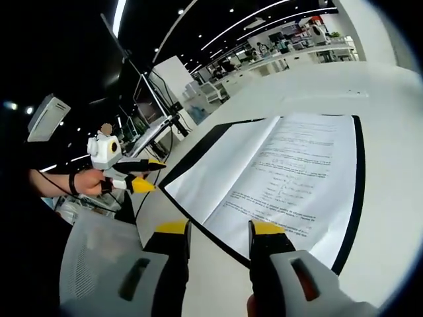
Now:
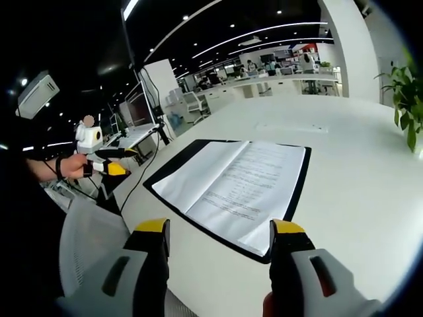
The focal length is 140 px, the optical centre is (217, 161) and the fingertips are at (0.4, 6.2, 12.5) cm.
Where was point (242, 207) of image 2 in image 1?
[285, 213]
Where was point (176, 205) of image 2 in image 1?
[191, 212]
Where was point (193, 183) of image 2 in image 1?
[214, 179]
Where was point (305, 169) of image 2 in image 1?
[361, 145]
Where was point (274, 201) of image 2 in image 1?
[334, 199]
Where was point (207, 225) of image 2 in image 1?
[232, 243]
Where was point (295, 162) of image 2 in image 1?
[347, 136]
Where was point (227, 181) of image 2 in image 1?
[260, 174]
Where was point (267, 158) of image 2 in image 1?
[309, 134]
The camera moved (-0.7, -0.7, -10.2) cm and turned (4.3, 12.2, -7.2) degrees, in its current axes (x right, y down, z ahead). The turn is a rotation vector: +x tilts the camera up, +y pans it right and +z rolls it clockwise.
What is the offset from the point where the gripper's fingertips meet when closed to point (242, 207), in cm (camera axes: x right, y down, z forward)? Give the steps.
In image 1: (285, 213)
Lens distortion: too large to triangulate
Depth ≈ 25.2 cm
Right of the camera ≈ 4.8 cm
Down from the camera ≈ 8.6 cm
From the fingertips = (right, down, depth) − fingertips = (4.8, 8.6, 25.2) − (0.4, 6.2, 12.5) = (4.4, 2.4, 12.7) cm
Between the fingers? no
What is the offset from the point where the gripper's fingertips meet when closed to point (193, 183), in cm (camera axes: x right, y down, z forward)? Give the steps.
In image 1: (214, 179)
Lens distortion: small
Without the rotation = (214, 179) rotated by (-4.3, -12.2, 7.2) degrees = (180, 188)
Shift in x = 180 − 193 = -13 px
Pixels from centre = 180 − 217 = -37 px
Depth = (focal length × move right − pixels from centre × move ahead) ÷ shift = (140 × (-0.7) − (-37) × (-10.2)) ÷ (-13) = (-98 − 377.4) ÷ (-13) = -475.4 ÷ (-13) = 36.6 cm
Right of the camera ≈ -6.1 cm
Down from the camera ≈ 5.8 cm
From the fingertips = (right, down, depth) − fingertips = (-6.1, 5.8, 36.6) − (0.4, 6.2, 12.5) = (-6.5, -0.4, 24.1) cm
Between the fingers? no
